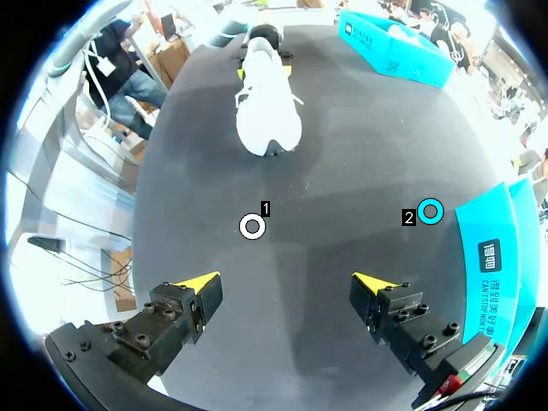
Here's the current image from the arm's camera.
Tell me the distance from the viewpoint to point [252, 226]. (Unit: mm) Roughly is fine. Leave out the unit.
258
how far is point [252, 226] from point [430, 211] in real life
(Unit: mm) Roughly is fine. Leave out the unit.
302
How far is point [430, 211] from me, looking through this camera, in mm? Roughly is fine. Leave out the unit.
242
